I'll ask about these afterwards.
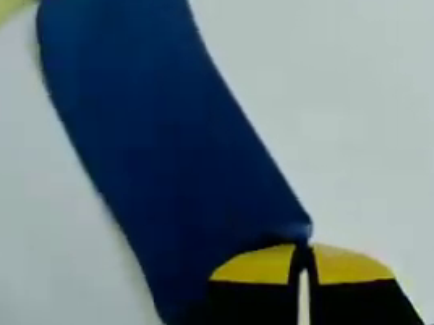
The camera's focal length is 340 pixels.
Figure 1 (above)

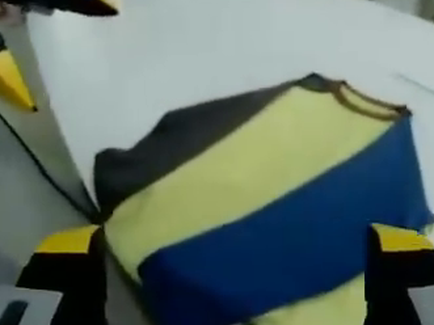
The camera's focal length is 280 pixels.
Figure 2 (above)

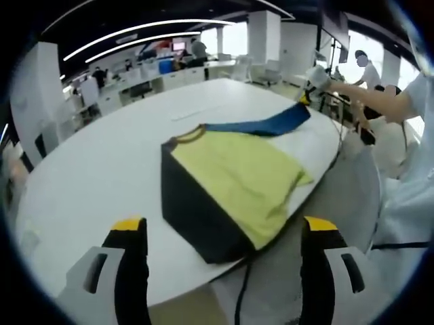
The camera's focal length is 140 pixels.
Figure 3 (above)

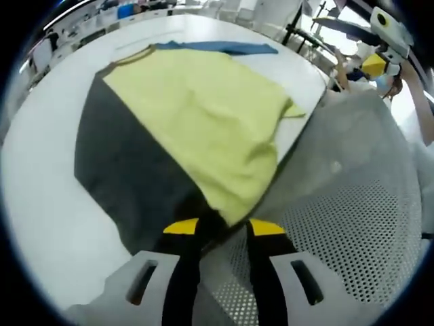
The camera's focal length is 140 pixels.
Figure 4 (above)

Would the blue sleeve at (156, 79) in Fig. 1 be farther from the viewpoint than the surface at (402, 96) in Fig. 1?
No

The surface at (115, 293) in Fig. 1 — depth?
198 millimetres from the camera.

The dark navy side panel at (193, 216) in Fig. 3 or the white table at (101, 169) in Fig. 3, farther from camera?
The white table, by depth.

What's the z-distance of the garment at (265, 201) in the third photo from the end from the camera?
I'd estimate 291 millimetres.

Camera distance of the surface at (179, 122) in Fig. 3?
The depth is 587 millimetres.

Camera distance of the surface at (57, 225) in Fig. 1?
Depth: 198 millimetres.

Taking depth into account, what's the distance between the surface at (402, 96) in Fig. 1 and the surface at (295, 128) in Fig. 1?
About 136 millimetres, straight-line.

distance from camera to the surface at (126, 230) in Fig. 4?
Roughly 97 millimetres.

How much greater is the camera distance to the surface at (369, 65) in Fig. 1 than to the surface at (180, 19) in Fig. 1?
Depth difference is 56 millimetres.

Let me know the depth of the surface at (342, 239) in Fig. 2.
I'd estimate 249 millimetres.

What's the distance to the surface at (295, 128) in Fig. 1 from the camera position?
Looks like 259 millimetres.

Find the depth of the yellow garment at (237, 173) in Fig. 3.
Looks like 361 millimetres.

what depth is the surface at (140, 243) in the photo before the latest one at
It's about 70 millimetres away.

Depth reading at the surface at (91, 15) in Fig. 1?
Close to 228 millimetres.

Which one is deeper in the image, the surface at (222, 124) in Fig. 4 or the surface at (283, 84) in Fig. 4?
The surface at (283, 84) in Fig. 4, I'd say.

